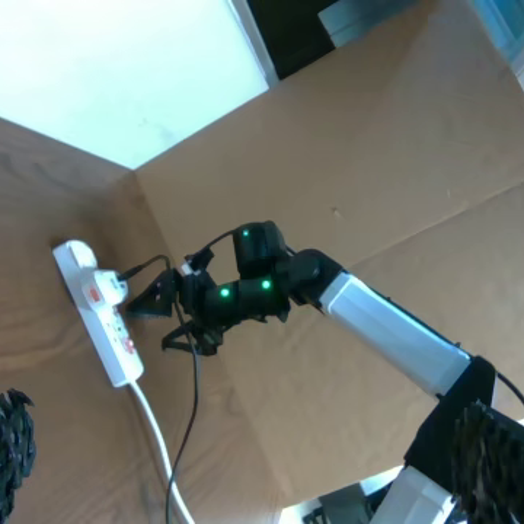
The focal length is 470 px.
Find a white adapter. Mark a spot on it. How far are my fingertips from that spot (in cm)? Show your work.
Where the fingertips would meet: pixel (239, 429), depth ≈ 9.5 cm
White adapter: pixel (98, 290), depth ≈ 60.9 cm
Forward = object depth - fingertip depth = 60.9 - 9.5 = 51.4 cm
Right of the fingertips ≈ -18.8 cm
Down from the fingertips ≈ 0.3 cm
Distance = √(forward² + right² + down²) = √(51.4² + (-18.8)² + 0.3²) = 54.7 cm
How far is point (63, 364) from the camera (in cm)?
55.5
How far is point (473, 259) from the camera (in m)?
0.904
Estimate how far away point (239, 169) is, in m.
1.016
